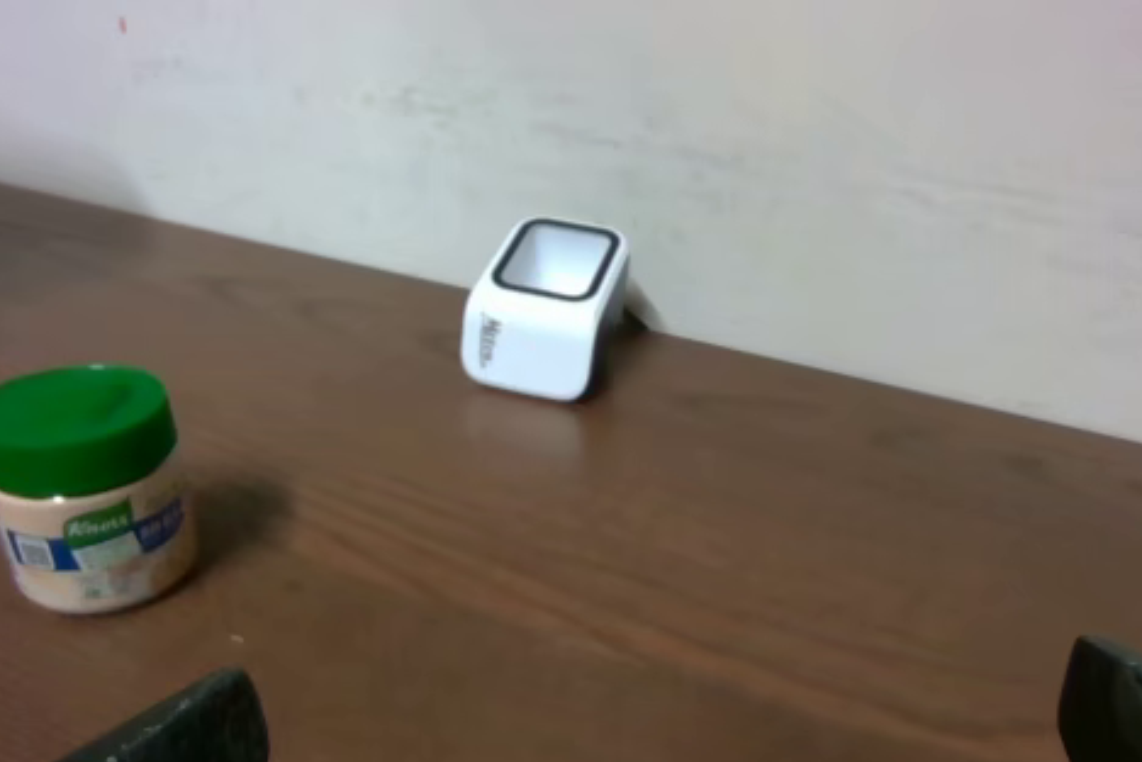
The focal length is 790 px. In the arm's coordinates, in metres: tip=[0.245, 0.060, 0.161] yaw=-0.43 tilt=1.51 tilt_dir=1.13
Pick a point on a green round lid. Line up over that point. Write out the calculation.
Green round lid: pixel (71, 427)
Going straight down, the gripper lands: below the picture
Error right in the picture ≈ -0.204 m
Error up in the picture ≈ 0.187 m
Picture right, in the arm's axes = (cos(yaw), sin(yaw)) = (cos(-0.43), sin(-0.43)) = (0.909, -0.417)
Picture up, in the arm's axes = (-sin(yaw), cos(yaw)) = (0.417, 0.909)
Move = error right × picture right + error up × picture up = -0.204 × (0.909, -0.417) + 0.187 × (0.417, 0.909) = (-0.107, 0.255) m
Goal = tip + move = (0.245, 0.060) + (-0.107, 0.255) = (0.138, 0.315) m
Length of the move = √((-0.107)² + 0.255²) = 0.277 m
Lined up to begin with (within 0.02 m)? 0.277 ≥ 0.02, so no
